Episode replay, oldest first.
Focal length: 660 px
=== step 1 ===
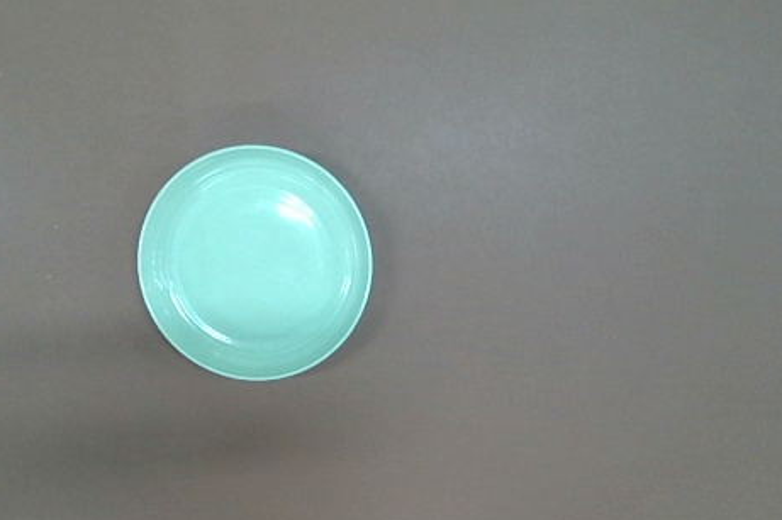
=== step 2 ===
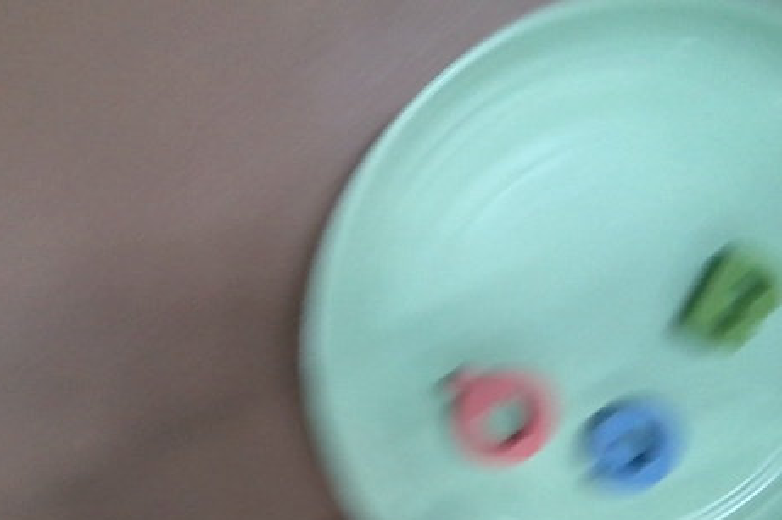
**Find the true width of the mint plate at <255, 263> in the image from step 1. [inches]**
7.8

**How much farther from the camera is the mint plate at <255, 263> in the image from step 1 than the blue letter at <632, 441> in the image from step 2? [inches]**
13.9

